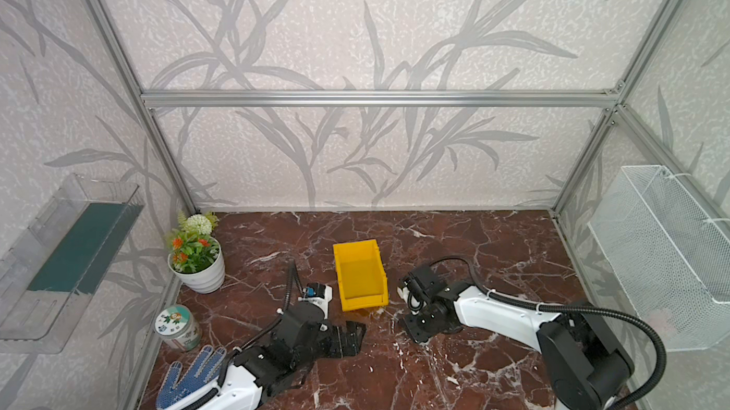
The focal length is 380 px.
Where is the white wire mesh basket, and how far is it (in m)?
(704, 298), 0.616 m
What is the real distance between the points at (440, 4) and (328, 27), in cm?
24.7
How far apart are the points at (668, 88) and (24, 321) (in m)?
1.324
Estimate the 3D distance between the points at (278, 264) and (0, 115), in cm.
65.3
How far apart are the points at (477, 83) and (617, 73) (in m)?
0.338
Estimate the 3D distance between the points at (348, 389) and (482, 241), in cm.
59.5
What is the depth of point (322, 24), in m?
0.853
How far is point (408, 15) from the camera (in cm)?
84.4
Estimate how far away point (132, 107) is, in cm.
95.4
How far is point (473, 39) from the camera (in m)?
0.879
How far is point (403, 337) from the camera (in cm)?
95.8
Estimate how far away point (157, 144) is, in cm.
103.9
